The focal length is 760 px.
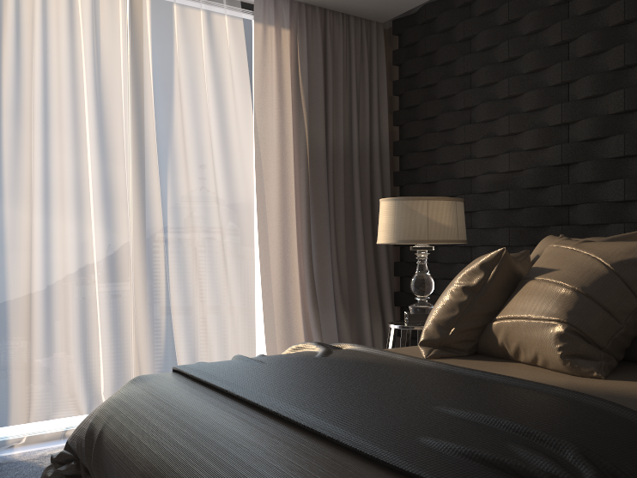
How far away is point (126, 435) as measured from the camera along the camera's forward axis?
212 centimetres

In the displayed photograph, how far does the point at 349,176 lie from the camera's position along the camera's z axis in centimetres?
498

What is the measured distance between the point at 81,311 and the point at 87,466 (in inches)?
69.7

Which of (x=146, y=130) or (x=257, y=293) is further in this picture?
(x=257, y=293)

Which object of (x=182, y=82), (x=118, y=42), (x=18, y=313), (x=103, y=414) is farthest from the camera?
(x=182, y=82)

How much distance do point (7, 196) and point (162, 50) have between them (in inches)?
44.5

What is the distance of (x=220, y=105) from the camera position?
14.7 feet

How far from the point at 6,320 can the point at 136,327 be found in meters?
0.61

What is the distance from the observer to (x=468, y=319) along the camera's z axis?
2.51m

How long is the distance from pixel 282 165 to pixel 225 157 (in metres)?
0.35

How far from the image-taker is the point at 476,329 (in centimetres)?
251

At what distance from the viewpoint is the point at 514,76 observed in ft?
12.8

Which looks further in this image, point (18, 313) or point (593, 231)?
point (18, 313)

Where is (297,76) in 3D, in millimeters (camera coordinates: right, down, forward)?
(-118, -988, 4712)

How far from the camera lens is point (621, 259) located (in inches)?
84.9

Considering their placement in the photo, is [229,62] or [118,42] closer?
[118,42]

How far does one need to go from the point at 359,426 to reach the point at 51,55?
3.03m

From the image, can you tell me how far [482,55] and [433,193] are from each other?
0.90 meters

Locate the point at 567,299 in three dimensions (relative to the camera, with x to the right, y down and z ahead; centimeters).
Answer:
(74, 18, 216)

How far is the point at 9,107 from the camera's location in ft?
12.7

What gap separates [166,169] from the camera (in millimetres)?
4330

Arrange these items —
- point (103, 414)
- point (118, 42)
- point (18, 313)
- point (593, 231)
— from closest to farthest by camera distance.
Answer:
point (103, 414)
point (593, 231)
point (18, 313)
point (118, 42)

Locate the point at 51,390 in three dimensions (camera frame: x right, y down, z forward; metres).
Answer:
(-1.30, 0.75, 3.95)
